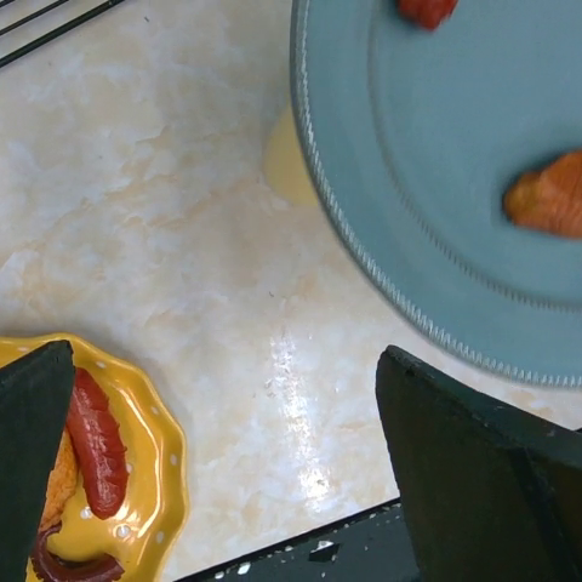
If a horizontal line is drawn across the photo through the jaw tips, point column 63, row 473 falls below it.
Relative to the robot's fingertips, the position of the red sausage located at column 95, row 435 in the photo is lower.
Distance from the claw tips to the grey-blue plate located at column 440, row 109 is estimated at 11.1 cm.
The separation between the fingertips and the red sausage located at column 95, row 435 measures 19.6 cm.
